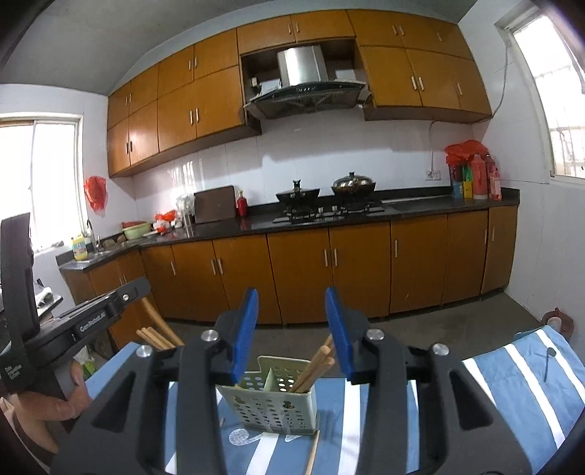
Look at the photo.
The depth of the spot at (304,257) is 138 centimeters.
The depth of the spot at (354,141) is 168 centimeters.
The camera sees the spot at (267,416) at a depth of 25 centimeters.
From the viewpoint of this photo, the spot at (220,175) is 192 centimeters away.
